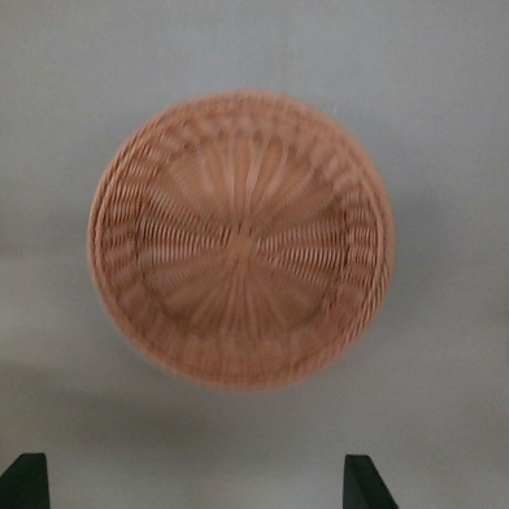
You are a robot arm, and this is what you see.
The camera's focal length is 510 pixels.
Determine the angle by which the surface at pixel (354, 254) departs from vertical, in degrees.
33
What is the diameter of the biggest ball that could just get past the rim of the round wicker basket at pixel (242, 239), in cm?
27.5
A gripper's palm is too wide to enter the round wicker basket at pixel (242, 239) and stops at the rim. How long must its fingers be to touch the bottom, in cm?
4.8
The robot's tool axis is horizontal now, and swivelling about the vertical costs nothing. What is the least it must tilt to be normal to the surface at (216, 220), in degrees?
85
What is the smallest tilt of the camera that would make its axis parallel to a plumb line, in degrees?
14
